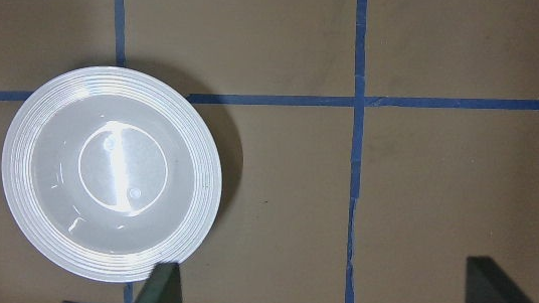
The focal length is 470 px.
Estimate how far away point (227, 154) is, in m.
0.492
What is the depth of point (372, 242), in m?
0.500
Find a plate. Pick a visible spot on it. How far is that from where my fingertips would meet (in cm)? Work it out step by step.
Where the fingertips would meet: at (320, 269), depth ≈ 16.0 cm
Plate: at (110, 172), depth ≈ 49.5 cm
Ahead = object depth − fingertip depth = 49.5 − 16.0 = 33.5 cm
Right of the fingertips ≈ -19.7 cm
Down from the fingertips ≈ 1.8 cm
Total distance = √(ahead² + right² + down²) = √(33.5² + (-19.7)² + 1.8²) = 38.9 cm
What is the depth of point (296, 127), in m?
0.484
